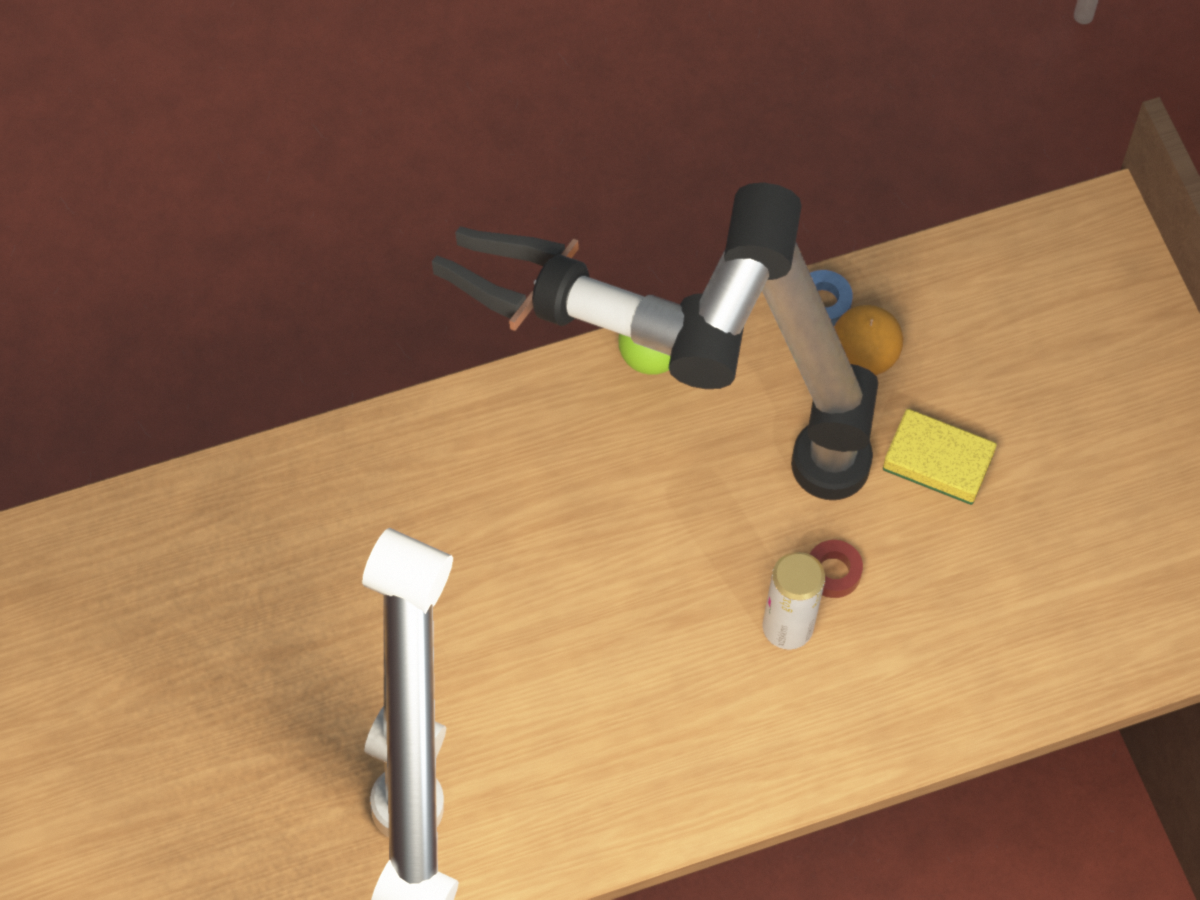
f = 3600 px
**For the log: distance between the point at (797, 362) and the can seen at (793, 600) in meters? Digits only.**
0.24

**Give the depth of the can seen at (793, 600) relative to the camera. I need it in meters. Digits only.**
3.60

**Is the point at (179, 409) farther from the camera than the point at (819, 306)? Return a boolean.**
True

**What's the range from the camera to the point at (774, 580) in meters? Digits only.**
3.61

**what depth is the sponge seen at (939, 456) at
I need it in meters. Digits only.**
3.79

**Tell me: the point at (387, 566) or the point at (797, 362), which is nearer the camera?**
point at (387, 566)

**distance camera the point at (663, 317)
I need it in meters. Digits only.**
3.42

**please estimate depth for the point at (732, 277)
I need it in meters. Digits only.**
3.39

